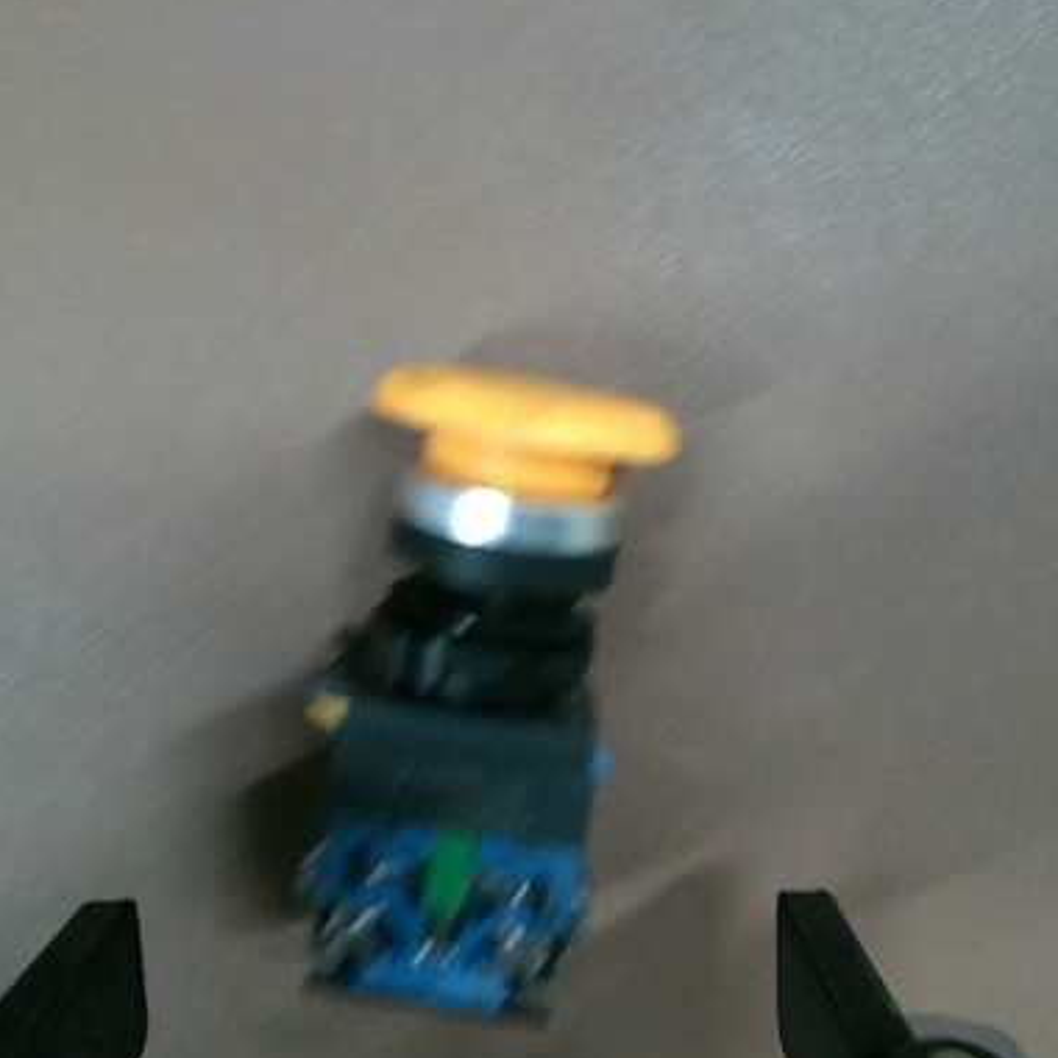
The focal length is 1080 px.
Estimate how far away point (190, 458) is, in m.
0.159
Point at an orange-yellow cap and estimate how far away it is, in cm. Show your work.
Location: (547, 441)
Opposite edges: (510, 493), (533, 378)
Size in pixels = √((533 - 510)² + (493 - 378)²) = 117 px
Real size ≈ 1.5 cm
Depth = focal length · real size / size in pixels = 1080 · 1.5 / 117 = 13.8 cm
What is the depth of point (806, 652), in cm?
16.3
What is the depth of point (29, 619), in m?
0.162
